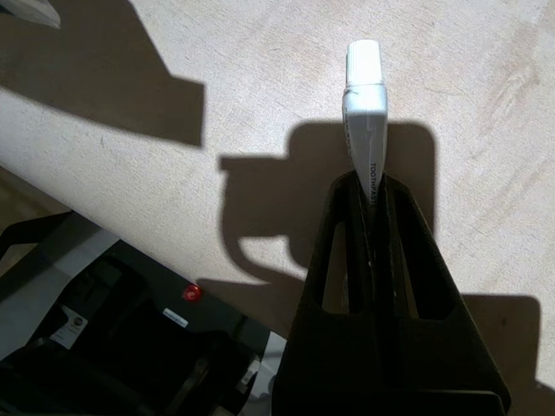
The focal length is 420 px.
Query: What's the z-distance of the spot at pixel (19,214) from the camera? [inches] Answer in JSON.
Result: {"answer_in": 38.8}
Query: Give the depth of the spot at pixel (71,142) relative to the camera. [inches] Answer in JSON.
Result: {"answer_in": 5.4}
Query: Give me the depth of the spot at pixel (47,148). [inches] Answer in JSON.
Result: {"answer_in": 5.5}
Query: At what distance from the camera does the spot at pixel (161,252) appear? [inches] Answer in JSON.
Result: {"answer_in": 5.5}
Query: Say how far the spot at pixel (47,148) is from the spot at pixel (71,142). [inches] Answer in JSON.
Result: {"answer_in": 0.3}
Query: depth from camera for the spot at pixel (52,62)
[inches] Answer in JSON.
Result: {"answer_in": 5.3}
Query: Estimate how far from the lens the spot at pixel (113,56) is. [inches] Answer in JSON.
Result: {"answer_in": 5.2}
